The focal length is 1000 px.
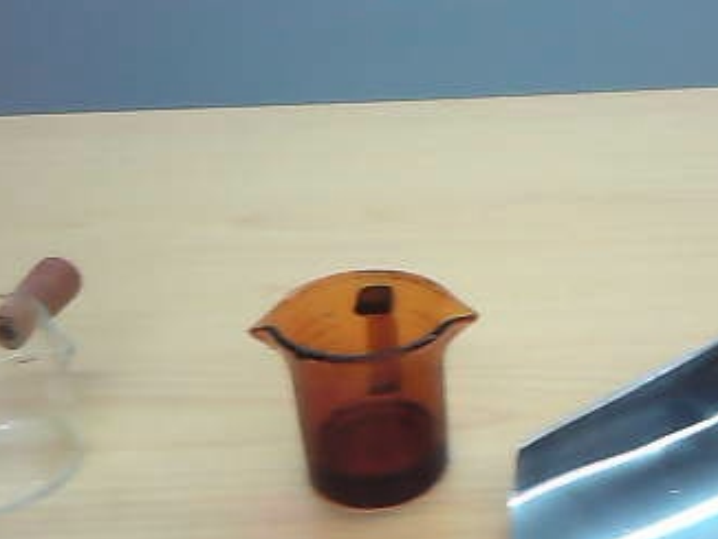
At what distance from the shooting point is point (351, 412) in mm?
315

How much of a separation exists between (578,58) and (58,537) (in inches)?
57.14

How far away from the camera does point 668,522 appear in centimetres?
28.2

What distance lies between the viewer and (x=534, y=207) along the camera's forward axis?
532 mm

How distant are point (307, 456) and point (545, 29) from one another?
1399mm

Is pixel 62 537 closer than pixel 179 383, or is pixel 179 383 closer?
pixel 62 537

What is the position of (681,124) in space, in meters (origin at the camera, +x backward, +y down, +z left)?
(-0.620, -0.092, -0.202)

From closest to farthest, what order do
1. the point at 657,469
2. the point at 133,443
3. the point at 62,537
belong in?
the point at 657,469 → the point at 62,537 → the point at 133,443

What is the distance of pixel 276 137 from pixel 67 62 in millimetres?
1180

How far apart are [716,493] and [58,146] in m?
0.516

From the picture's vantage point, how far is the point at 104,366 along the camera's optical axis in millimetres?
433

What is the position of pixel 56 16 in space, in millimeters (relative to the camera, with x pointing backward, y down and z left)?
(-1708, -396, 472)

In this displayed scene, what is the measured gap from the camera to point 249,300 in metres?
0.472

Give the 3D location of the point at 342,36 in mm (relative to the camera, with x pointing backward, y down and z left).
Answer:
(-1655, -370, 23)

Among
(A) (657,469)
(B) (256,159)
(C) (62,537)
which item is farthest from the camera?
(B) (256,159)

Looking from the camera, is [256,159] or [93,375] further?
[256,159]

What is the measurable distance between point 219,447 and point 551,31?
138.2cm

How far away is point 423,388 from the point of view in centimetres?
31.9

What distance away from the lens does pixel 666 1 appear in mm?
1600

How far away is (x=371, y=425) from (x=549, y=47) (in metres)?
1.419

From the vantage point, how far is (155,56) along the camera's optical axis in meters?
1.708

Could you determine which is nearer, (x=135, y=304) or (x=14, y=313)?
(x=14, y=313)

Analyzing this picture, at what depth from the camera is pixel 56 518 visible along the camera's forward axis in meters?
0.347
